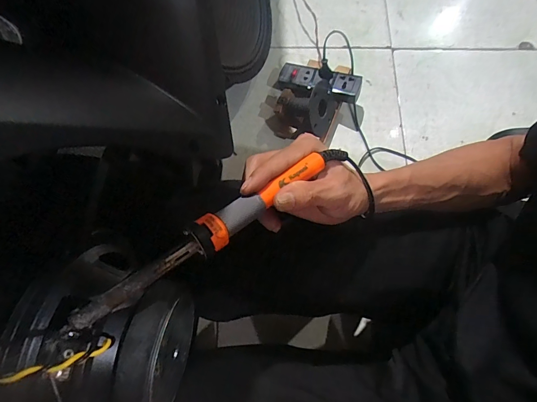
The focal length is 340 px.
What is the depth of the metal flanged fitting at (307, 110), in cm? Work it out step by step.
Edges: (274, 105), (339, 105)
Actual span: about 13.7 cm
Apparent span = 339 - 274 = 65 px
Distance from the camera = focal length * actual span / apparent span = 340 * 13.7 / 65 = 71.7 cm
